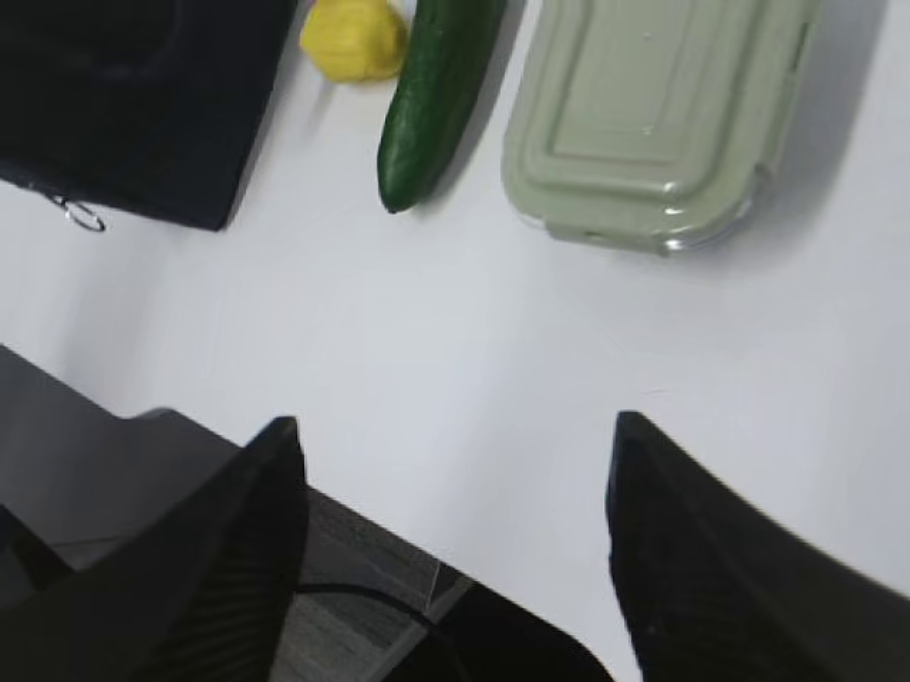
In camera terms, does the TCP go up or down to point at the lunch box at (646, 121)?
up
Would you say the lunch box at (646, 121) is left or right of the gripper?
right
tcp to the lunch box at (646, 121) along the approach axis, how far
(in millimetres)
164mm
